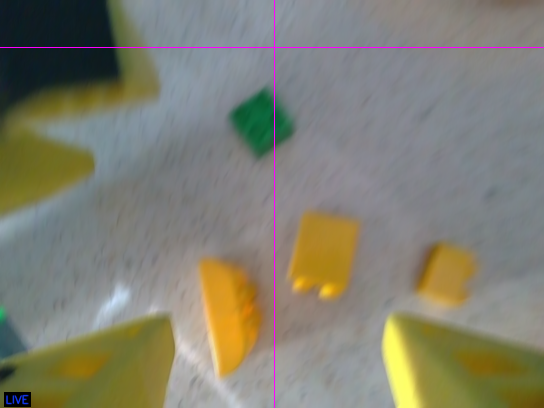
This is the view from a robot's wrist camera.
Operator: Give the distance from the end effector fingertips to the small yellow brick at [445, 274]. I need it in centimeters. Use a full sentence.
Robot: The small yellow brick at [445, 274] lies roughly 13 cm from the fingertips.
